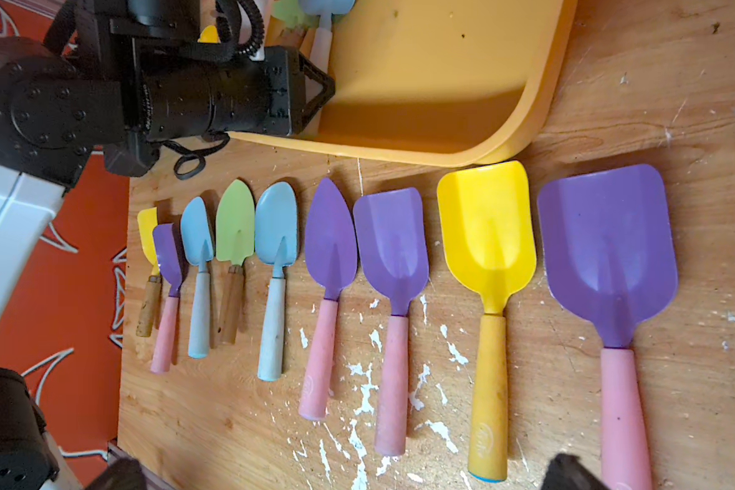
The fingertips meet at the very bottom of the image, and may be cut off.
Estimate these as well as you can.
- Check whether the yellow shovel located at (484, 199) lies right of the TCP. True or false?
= True.
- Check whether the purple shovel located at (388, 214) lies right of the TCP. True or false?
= True.
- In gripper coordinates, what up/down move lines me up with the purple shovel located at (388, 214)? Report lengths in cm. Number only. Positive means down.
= 5.6
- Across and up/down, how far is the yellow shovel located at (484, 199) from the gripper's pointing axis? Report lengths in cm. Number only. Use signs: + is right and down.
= [10.1, 2.4]
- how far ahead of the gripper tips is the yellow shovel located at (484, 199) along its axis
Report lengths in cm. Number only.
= 22.8
